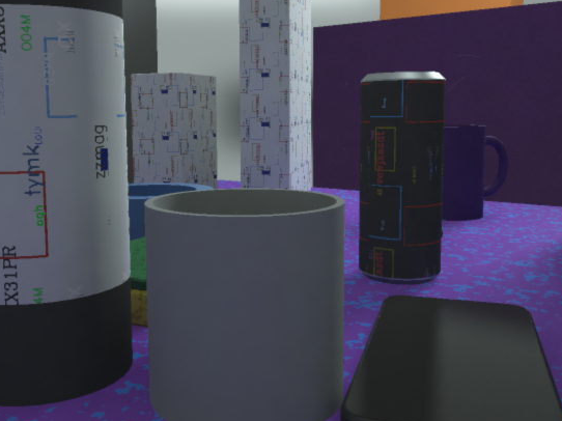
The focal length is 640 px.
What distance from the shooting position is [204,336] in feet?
0.711

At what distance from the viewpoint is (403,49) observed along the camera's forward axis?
3.708 feet

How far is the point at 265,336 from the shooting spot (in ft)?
0.708

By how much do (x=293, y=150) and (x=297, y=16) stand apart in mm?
156

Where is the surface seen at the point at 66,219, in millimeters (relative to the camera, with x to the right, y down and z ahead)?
(-81, 3, 236)

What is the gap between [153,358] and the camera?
236mm

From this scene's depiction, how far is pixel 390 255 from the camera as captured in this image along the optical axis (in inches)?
16.11

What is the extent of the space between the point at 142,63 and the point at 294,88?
1.054 metres

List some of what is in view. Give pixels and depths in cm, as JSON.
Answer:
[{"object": "box", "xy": [275, 61], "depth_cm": 68.1}, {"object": "can", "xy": [401, 176], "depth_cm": 40.0}, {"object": "mug", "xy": [245, 310], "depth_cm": 21.3}]

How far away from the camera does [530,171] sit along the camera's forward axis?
103.8 centimetres

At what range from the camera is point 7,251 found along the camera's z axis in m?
0.231

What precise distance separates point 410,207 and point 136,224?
196 millimetres

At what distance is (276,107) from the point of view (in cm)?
68.9

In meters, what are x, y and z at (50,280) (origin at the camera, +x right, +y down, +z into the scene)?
(-0.087, 0.026, 0.236)
